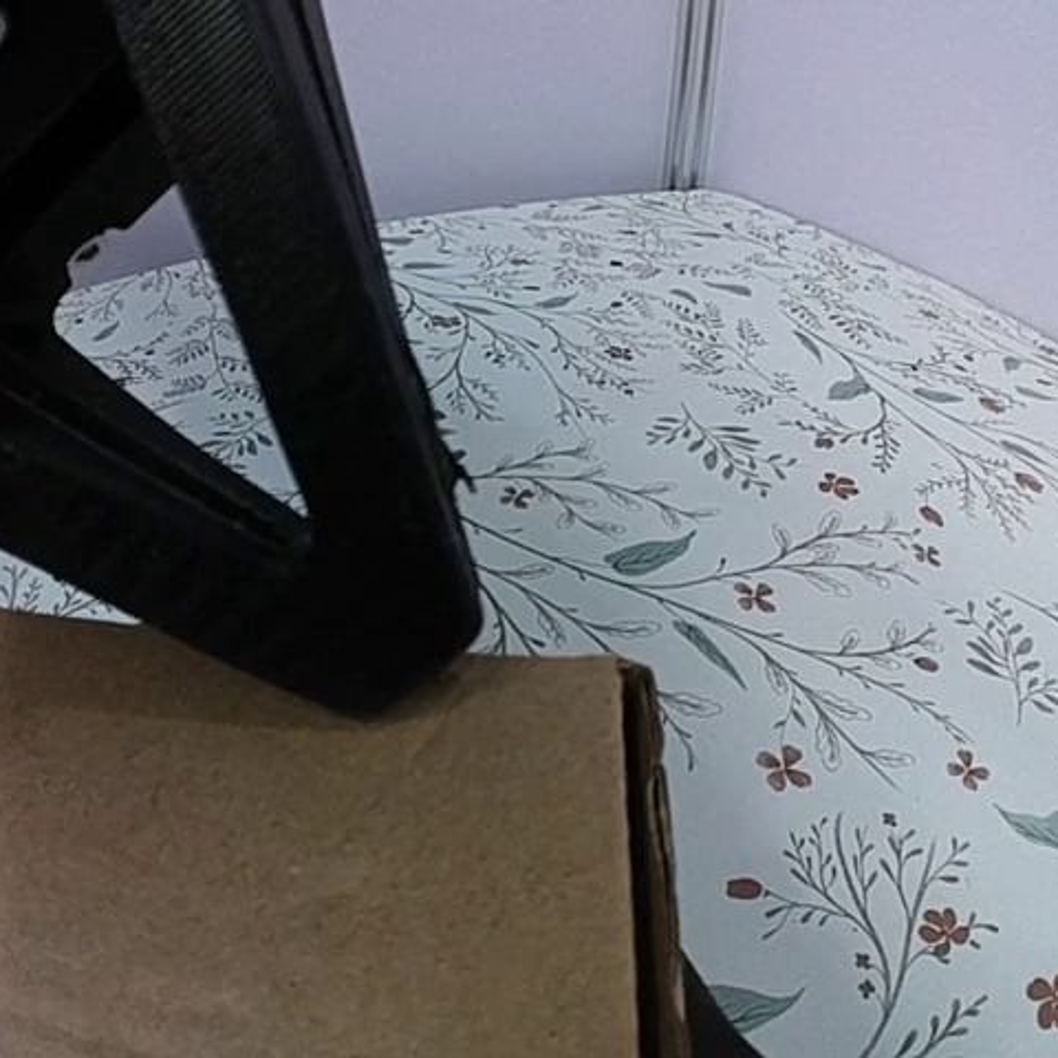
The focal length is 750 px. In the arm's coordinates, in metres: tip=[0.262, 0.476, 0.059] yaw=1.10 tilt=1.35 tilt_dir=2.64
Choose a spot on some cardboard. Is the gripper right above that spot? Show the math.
Cardboard: pixel (87, 843)
Where the gripper would land: (517, 911)
Error right in the picture ≈ -0.040 m
Error up in the picture ≈ -0.016 m (measured parallel to the ground, though from here the point appears above the landing spot)
Picture right, in the arm's axes = (cos(yaw), sin(yaw)) = (cos(1.10), sin(1.10)) = (0.454, 0.891)
Picture up, in the arm's axes = (-sin(yaw), cos(yaw)) = (-0.891, 0.454)
Move = error right × picture right + error up × picture up = -0.040 × (0.454, 0.891) + (-0.016) × (-0.891, 0.454) = (-0.004, -0.043) m
New position = tip + move = (0.262, 0.476) + (-0.004, -0.043) = (0.258, 0.433) m
Distance to move = √((-0.004)² + (-0.043)²) = 0.043 m
Lined up (within 0.02 m)? 0.043 ≥ 0.02, so no
